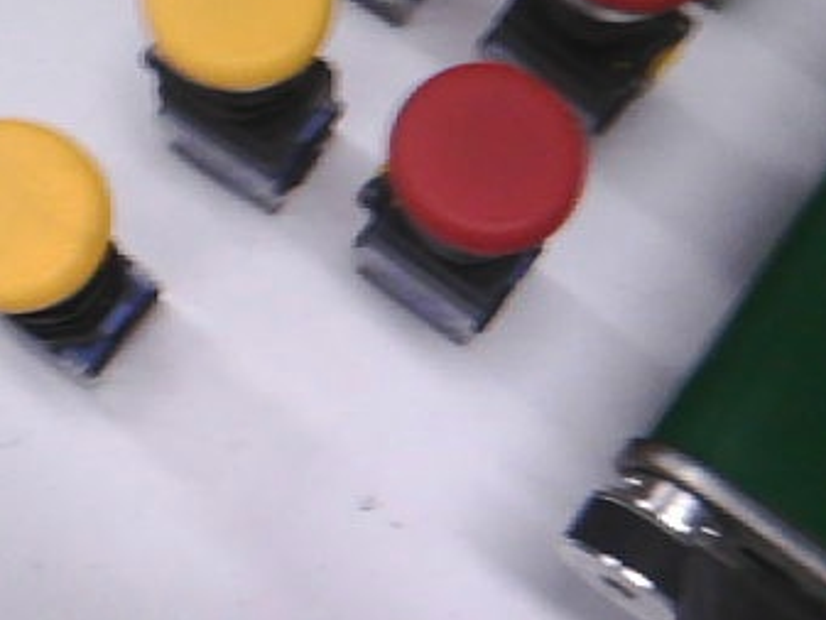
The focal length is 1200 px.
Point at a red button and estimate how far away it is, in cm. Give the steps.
Position in the image: (488, 150)
Opposite edges: (417, 90), (555, 228)
Apparent span = √((555 − 417)² + (228 − 90)²) = 195 px
Physical span ≈ 3.8 cm
Depth = focal length × physical span ÷ apparent span = 1200 × 3.8 ÷ 195 = 23.4 cm
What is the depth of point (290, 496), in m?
0.29
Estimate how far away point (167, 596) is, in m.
0.28
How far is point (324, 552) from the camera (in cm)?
28.6
